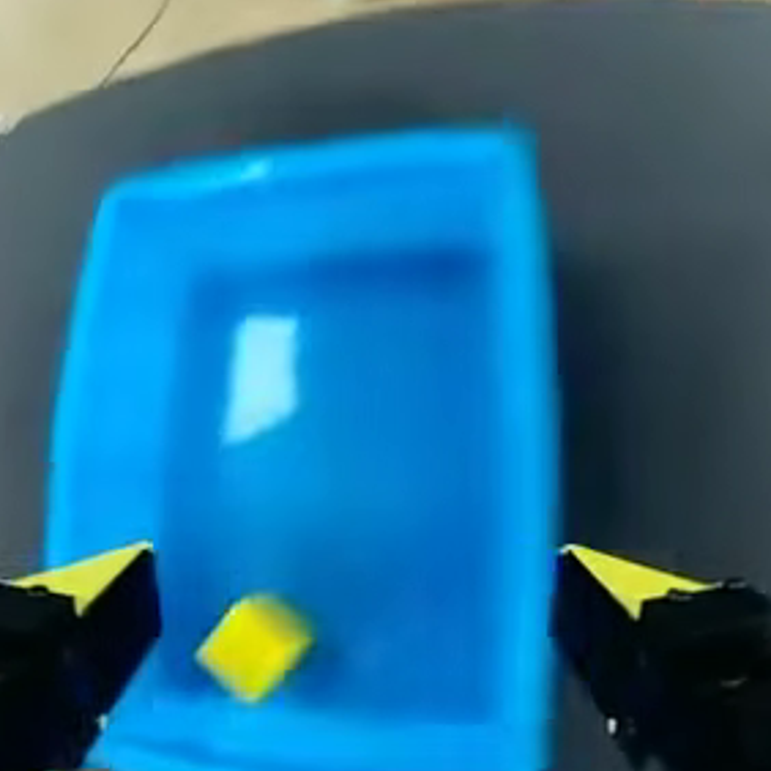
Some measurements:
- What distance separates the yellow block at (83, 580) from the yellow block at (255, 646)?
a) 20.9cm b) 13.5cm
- b)
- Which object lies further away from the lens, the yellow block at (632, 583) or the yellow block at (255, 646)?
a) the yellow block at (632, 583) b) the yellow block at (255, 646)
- b)
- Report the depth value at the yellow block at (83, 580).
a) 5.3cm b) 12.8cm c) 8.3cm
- c)
